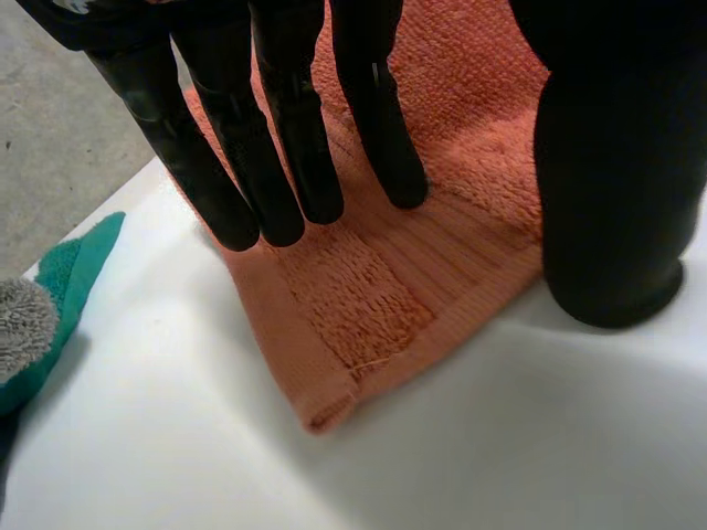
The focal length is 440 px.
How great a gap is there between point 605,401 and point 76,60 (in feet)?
1.896

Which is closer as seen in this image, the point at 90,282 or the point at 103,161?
the point at 90,282

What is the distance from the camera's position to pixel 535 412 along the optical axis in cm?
9.1

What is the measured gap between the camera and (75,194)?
49.7cm

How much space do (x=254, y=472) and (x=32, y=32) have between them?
0.537 m

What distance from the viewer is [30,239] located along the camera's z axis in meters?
0.481

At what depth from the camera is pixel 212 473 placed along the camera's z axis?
11.5 cm

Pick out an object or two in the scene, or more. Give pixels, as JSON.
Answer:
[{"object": "towel", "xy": [354, 298]}]

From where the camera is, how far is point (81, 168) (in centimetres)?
49.3

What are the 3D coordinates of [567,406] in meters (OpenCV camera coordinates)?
(0.044, 0.029, 0.090)

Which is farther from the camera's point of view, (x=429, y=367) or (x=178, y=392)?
(x=178, y=392)

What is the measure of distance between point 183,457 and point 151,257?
0.160 metres

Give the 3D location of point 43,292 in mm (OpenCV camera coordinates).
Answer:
(-142, 11, 196)

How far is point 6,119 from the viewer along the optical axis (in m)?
0.443

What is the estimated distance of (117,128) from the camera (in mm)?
506

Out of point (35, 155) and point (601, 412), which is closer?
point (601, 412)

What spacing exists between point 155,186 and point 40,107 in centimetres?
19.2

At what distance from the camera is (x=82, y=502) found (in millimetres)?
132
